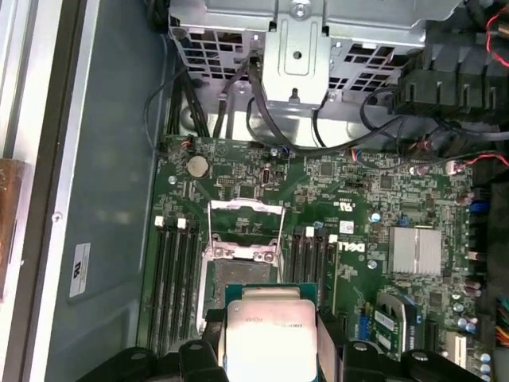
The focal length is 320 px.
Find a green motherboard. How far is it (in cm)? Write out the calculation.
Location: (352, 228)
Endpoints: (148, 244), (467, 264)
Apparent size = √((467 − 148)² + (264 − 244)²) = 320 px
True size ≈ 30.0 cm
Distance from the camera = focal length × true size / apparent size = 320 × 30.0 / 320 = 30.0 cm
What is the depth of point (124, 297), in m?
0.256
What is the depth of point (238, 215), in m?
0.299
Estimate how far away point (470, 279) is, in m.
0.291
